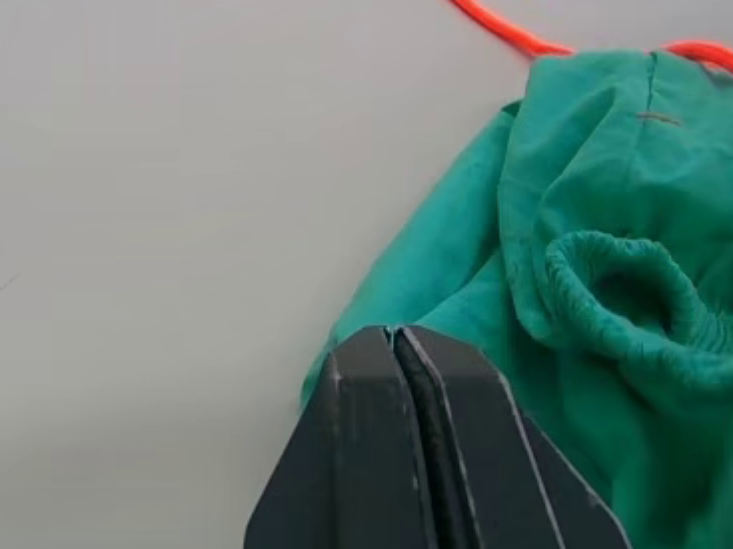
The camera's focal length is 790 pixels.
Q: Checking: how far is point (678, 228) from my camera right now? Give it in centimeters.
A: ~18.5 centimeters
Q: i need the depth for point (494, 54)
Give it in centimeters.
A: ~30.3 centimeters
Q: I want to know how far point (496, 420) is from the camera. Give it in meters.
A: ~0.071 meters
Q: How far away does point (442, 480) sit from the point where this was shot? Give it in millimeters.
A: ~66 millimeters
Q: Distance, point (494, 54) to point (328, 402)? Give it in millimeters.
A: ~255 millimeters
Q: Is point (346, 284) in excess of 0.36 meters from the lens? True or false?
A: false
